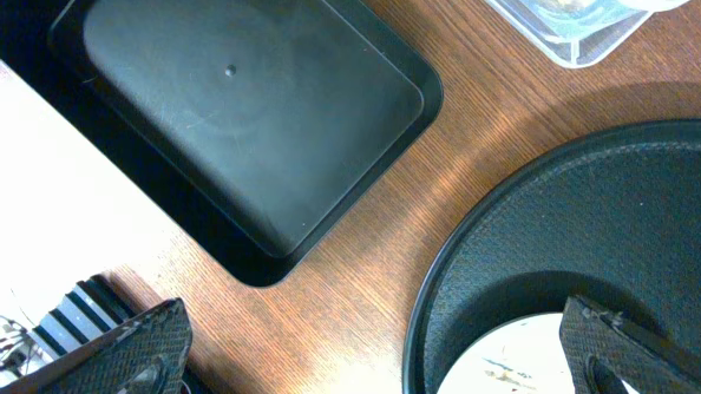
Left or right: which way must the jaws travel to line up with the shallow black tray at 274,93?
The answer is left.
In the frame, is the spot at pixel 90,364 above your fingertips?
No.
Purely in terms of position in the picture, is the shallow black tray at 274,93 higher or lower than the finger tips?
In the picture, the shallow black tray at 274,93 appears higher than the finger tips.
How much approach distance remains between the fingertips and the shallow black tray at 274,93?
209 mm more.
